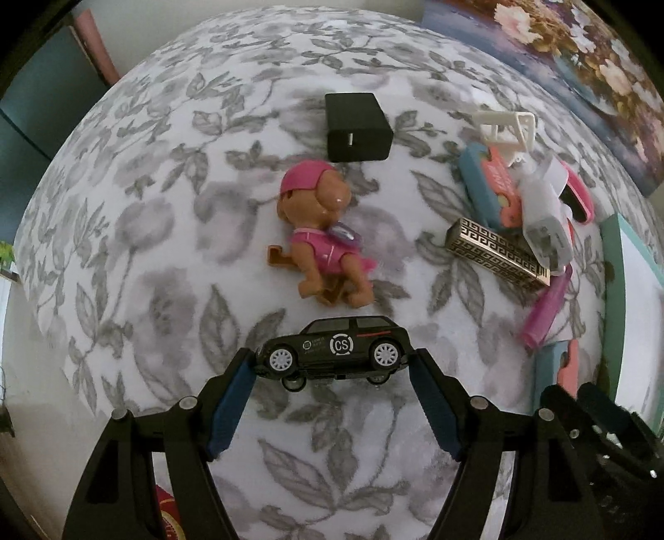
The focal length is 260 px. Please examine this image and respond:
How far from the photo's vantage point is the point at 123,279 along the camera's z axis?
14.4 cm

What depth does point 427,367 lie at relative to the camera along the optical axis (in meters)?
0.090

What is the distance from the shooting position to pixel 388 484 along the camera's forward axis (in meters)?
0.115

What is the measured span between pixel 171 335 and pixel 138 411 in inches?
2.62

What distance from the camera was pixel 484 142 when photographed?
0.170 metres

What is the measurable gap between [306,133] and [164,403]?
214 mm

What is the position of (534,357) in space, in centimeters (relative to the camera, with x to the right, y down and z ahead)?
(14.2, 5.0, 13.0)

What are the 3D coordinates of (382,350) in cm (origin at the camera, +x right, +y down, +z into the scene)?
(2.1, 2.6, 9.9)

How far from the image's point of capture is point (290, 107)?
0.577 ft

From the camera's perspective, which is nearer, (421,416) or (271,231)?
(421,416)

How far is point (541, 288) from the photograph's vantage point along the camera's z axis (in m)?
0.130

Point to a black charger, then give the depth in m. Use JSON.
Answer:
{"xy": [356, 126], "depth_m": 0.136}

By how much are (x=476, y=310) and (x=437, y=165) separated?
0.107 m

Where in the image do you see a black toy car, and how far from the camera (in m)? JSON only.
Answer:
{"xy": [336, 347], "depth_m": 0.102}

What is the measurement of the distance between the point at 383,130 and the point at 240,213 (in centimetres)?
10.6

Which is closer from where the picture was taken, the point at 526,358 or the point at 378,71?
the point at 526,358

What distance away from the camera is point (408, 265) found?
14.5cm

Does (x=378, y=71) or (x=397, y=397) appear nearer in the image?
(x=397, y=397)

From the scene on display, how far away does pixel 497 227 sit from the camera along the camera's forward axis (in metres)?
0.136
